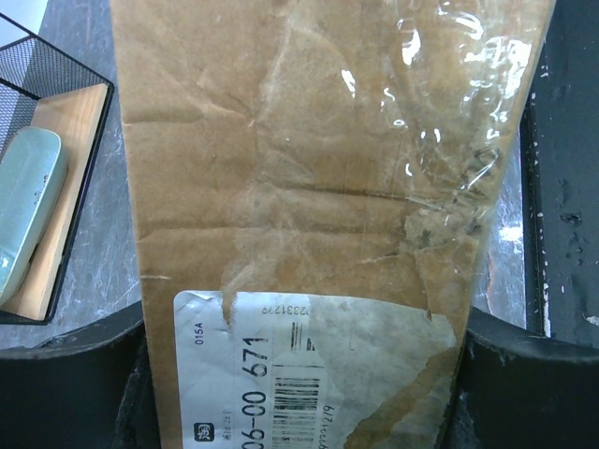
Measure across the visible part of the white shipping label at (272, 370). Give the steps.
Physical size ≈ 5.3 cm
Edge pixels: (178, 370), (420, 370)
Size in the image = 420 - 178 = 242 px
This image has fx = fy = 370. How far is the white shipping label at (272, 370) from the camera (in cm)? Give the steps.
Depth = focal length * physical size / size in the image = 370 * 5.3 / 242 = 8.1 cm
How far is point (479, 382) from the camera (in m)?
0.07
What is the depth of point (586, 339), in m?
0.18
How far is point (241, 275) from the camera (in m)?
0.07
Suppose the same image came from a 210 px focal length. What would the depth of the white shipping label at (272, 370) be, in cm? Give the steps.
Depth = focal length * physical size / size in the image = 210 * 5.3 / 242 = 4.6 cm
